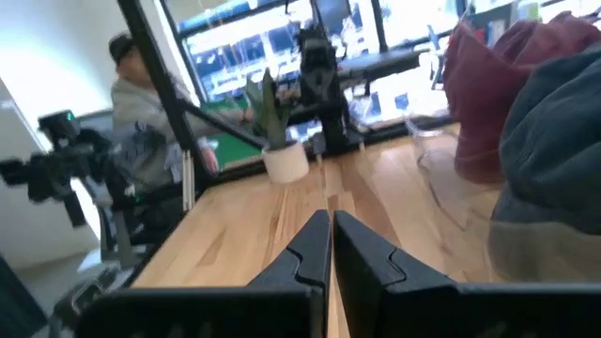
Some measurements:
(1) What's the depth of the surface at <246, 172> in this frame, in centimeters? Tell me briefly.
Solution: The surface at <246, 172> lies at roughly 82.5 centimeters from the camera.
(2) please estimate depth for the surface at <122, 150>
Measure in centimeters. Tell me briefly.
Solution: From where the picture was taken, the surface at <122, 150> is about 87.0 centimeters away.
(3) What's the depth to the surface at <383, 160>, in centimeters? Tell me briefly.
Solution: The distance from the camera to the surface at <383, 160> is 66.4 centimeters.
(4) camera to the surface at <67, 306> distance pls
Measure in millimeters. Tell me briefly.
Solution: The distance from the camera to the surface at <67, 306> is 384 millimeters.
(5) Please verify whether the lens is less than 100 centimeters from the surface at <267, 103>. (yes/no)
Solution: yes
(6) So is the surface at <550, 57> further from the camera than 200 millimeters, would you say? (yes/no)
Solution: yes
